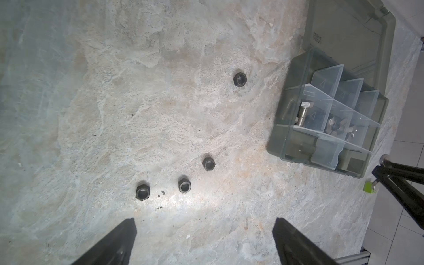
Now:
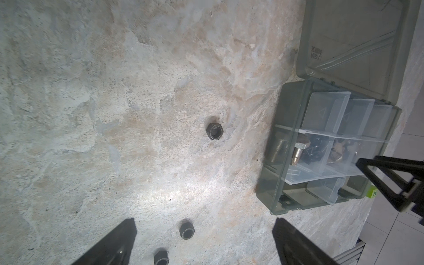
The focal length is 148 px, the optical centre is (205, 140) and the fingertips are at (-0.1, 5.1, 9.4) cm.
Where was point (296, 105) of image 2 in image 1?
[302, 67]
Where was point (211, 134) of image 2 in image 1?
[237, 79]
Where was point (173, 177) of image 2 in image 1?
[204, 110]
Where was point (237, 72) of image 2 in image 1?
[259, 41]
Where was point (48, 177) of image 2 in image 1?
[122, 79]
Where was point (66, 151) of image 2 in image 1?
[138, 63]
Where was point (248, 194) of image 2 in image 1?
[261, 149]
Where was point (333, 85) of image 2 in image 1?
[331, 58]
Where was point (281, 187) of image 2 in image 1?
[289, 133]
